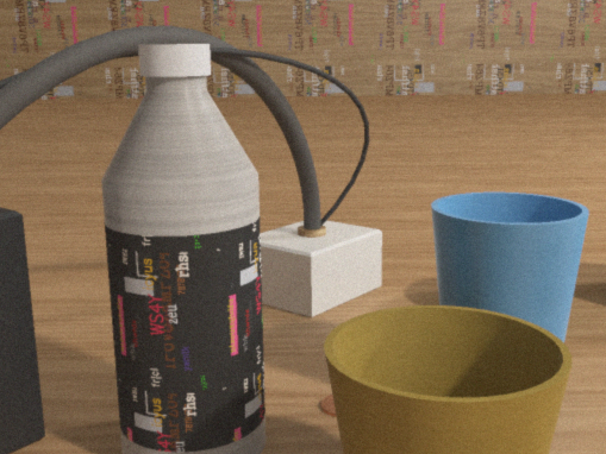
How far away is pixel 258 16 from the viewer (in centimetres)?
266.6

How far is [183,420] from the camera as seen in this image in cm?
32.8

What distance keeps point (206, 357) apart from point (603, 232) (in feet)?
1.816

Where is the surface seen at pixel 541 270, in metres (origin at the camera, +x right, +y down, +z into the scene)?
(0.109, 0.020, 0.343)

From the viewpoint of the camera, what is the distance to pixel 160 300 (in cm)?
31.5

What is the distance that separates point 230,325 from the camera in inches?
12.84

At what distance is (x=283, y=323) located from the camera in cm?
52.2

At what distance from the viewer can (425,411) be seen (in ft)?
0.764

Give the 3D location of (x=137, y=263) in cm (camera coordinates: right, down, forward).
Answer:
(-6.9, 1.5, 31.5)

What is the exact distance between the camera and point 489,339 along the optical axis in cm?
30.3

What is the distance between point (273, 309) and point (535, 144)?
0.988 meters

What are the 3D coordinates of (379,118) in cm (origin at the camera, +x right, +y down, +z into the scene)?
(19.4, -27.7, 191.6)

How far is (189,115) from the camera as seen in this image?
0.315 metres

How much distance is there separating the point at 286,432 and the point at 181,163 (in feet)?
0.497

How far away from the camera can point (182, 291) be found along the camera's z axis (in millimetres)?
314
